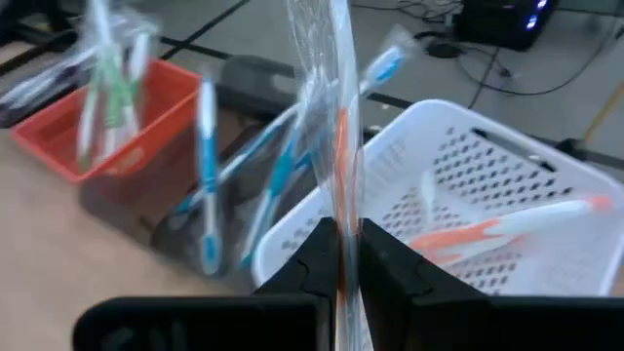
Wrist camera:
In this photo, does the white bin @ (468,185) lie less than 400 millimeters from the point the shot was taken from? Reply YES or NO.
YES

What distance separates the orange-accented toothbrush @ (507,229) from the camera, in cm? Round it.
Approximately 23 centimeters.

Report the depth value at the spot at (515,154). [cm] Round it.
Depth: 22 centimeters.

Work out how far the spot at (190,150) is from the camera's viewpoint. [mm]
It's roughly 327 millimeters from the lens.

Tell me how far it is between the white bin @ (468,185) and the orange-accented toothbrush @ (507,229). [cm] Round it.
Estimated: 5 centimeters.

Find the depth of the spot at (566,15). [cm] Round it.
Approximately 214 centimeters.

